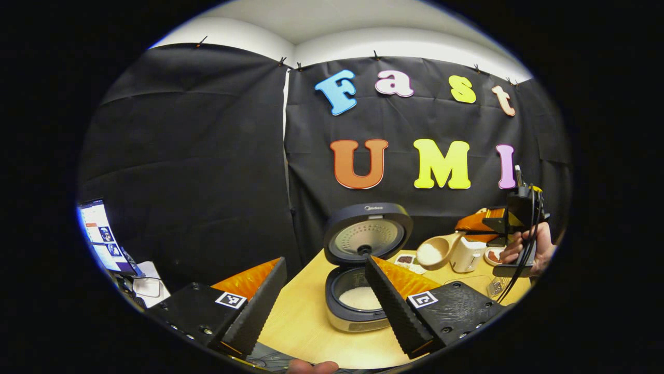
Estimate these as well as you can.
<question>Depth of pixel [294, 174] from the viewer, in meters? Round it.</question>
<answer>0.97 m</answer>
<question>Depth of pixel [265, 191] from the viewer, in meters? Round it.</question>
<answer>0.84 m</answer>
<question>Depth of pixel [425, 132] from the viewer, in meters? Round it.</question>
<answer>0.75 m</answer>
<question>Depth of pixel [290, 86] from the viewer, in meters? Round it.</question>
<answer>0.88 m</answer>
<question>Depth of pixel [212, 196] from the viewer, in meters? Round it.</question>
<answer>0.59 m</answer>
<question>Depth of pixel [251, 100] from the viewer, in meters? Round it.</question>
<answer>0.68 m</answer>
